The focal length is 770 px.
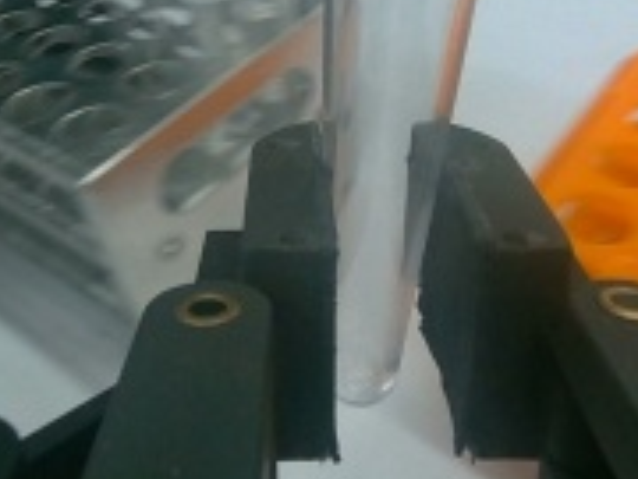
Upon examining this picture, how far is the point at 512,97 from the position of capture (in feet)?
1.009

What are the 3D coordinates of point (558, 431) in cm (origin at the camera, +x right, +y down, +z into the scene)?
(2.4, 1.9, 7.9)

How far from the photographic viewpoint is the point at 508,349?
81 millimetres

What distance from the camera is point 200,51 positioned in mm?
221

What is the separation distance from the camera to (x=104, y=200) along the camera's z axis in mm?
191

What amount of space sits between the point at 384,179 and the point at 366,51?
1.7 cm

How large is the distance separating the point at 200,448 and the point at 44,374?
199 millimetres

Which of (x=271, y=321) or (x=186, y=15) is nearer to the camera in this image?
(x=271, y=321)

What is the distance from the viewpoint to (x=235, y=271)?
0.089 m

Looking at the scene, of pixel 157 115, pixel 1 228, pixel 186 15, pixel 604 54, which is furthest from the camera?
pixel 604 54

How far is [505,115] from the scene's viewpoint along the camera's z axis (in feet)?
0.982

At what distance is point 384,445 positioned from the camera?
20.8 centimetres

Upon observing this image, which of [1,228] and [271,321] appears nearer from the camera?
[271,321]

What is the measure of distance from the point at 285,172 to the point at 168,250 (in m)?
0.132

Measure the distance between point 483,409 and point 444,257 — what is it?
0.017 meters

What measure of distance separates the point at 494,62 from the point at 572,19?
49 mm

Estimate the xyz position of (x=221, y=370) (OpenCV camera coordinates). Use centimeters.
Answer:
(-0.8, 1.1, 6.5)

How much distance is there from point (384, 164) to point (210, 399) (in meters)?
0.031

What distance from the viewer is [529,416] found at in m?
0.084

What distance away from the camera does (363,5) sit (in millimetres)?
64

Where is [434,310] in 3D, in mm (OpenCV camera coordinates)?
(14, 9, 94)

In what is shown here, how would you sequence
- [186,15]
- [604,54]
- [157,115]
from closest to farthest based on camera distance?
[157,115], [186,15], [604,54]

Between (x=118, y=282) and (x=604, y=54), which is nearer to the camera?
(x=118, y=282)
